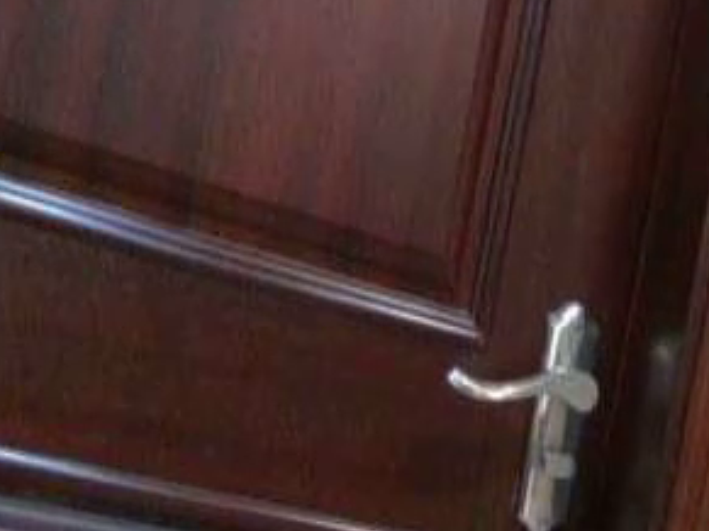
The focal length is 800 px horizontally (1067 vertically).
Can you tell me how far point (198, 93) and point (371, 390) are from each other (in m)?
0.216

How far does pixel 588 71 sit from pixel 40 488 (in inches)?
19.58

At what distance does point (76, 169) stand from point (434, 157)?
0.870ft

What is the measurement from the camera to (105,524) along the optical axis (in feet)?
2.162

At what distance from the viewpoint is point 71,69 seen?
0.639 m

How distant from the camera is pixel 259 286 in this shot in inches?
25.69

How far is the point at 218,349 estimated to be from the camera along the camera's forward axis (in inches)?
25.79

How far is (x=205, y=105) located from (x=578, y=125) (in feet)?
0.972

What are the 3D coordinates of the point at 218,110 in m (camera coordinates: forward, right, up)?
(0.645, -0.098, 0.087)

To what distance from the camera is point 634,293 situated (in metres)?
0.657

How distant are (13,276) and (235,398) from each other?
0.168 meters

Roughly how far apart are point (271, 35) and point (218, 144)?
75 millimetres

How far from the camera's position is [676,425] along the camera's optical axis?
1.874ft

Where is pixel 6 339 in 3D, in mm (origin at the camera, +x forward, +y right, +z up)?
(647, -249, -43)

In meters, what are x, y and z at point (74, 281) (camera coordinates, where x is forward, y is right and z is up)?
(0.647, -0.202, -0.010)

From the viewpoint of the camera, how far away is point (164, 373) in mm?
655

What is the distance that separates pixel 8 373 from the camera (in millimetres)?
649

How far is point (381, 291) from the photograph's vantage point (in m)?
0.658
